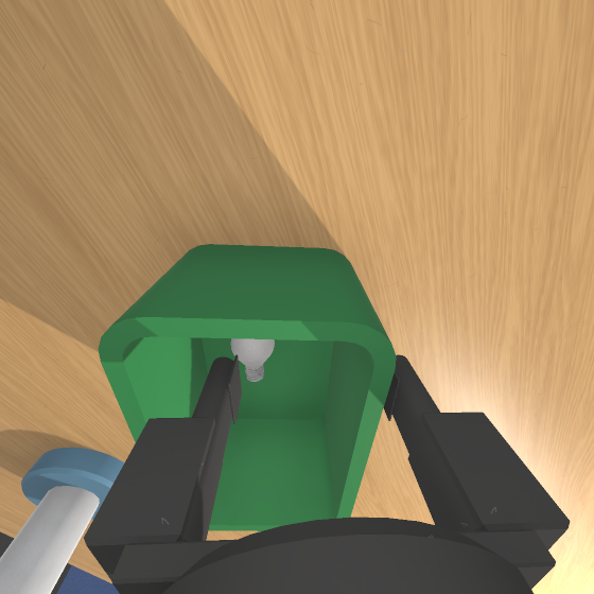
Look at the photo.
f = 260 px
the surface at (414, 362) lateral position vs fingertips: Right by 8.1 cm
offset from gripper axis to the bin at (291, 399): Left by 0.9 cm and down by 7.9 cm
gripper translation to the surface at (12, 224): Left by 15.5 cm, up by 5.5 cm and forward by 5.7 cm
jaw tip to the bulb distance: 4.4 cm
